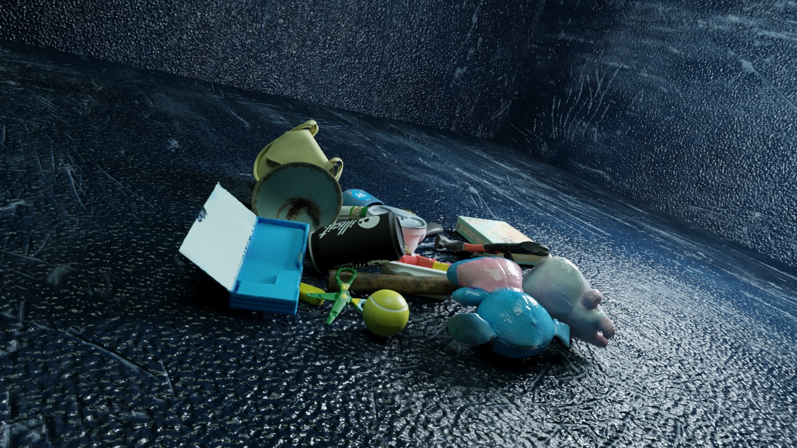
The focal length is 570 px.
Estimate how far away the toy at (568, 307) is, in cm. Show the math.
Opposite edges: (535, 264), (612, 337)
Actual span across the view ≈ 17.8 cm
Span in pixels = √((612 − 535)² + (337 − 264)²) = 106 px
Distance from the camera = focal length × actual span ÷ span in pixels = 570 × 17.8 ÷ 106 = 95.7 cm
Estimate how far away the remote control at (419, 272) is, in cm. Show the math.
Opposite edges: (381, 265), (444, 277)
Actual span across the view ≈ 10.9 cm
Span in pixels = √((444 − 381)² + (277 − 265)²) = 64 px
Distance from the camera = focal length × actual span ÷ span in pixels = 570 × 10.9 ÷ 64 = 97.1 cm
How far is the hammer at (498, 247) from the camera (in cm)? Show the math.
Opposite edges: (434, 242), (549, 250)
Actual span across the view ≈ 22.2 cm
Span in pixels = √((549 − 434)² + (250 − 242)²) = 115 px
Distance from the camera = focal length × actual span ÷ span in pixels = 570 × 22.2 ÷ 115 = 110.0 cm
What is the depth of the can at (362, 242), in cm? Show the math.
Opposite edges: (308, 253), (403, 235)
Actual span across the view ≈ 15.9 cm
Span in pixels = √((403 − 308)² + (253 − 235)²) = 97 px
Distance from the camera = focal length × actual span ÷ span in pixels = 570 × 15.9 ÷ 97 = 93.4 cm
